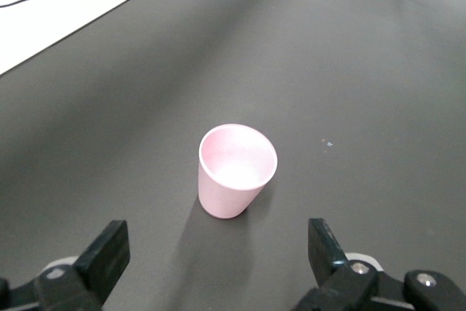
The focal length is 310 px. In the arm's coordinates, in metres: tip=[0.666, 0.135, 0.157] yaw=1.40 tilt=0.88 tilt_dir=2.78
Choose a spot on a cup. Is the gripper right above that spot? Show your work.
Cup: pixel (237, 155)
Where the gripper would land: below the image
Error right in the image ≈ 0.032 m
Error up in the image ≈ 0.143 m
Image right, in the arm's axes = (cos(yaw), sin(yaw)) = (cos(1.40), sin(1.40)) = (0.170, 0.985)
Image up, in the arm's axes = (-sin(yaw), cos(yaw)) = (-0.985, 0.170)
Move = error right × image right + error up × image up = 0.032 × (0.170, 0.985) + 0.143 × (-0.985, 0.170) = (-0.135, 0.056) m
Target = tip + move = (0.666, 0.135) + (-0.135, 0.056) = (0.531, 0.191) m
Length of the move = √((-0.135)² + 0.056²) = 0.146 m
Lined up (within 0.02 m)? 0.146 ≥ 0.02, so no
